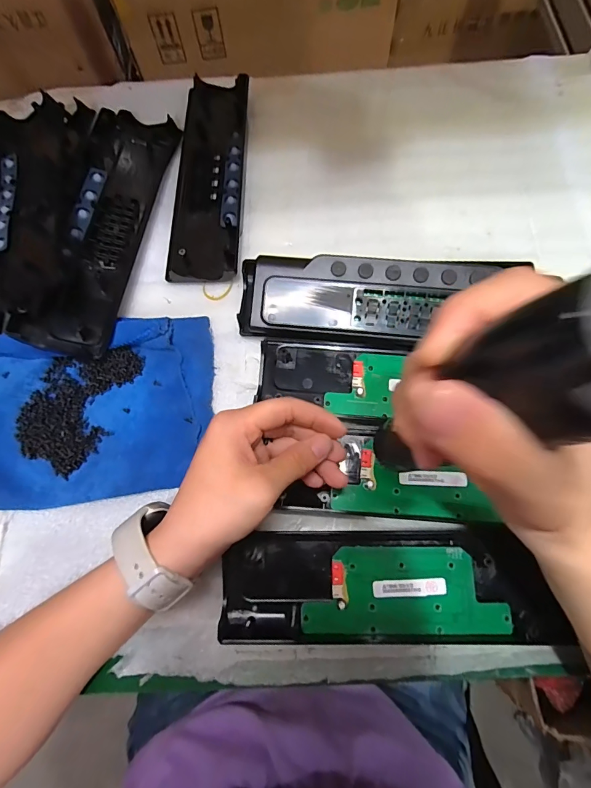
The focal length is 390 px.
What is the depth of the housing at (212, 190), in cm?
38.7
